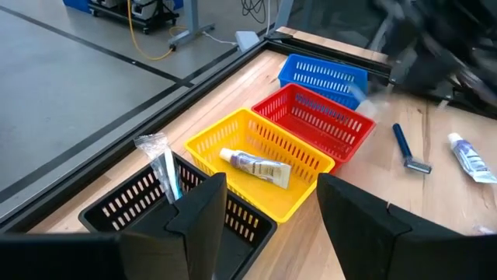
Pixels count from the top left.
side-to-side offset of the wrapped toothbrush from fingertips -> 10.4cm to the left
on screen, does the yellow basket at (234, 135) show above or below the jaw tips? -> above
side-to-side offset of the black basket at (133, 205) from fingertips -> 14.0cm to the left
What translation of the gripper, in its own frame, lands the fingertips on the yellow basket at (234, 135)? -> 3.5cm to the left, 6.1cm down, 25.1cm forward
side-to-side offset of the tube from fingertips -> 32.7cm to the right
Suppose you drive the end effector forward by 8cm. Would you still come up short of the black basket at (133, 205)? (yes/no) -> yes
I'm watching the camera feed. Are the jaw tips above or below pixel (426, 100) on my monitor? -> below
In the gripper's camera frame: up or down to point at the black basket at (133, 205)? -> down
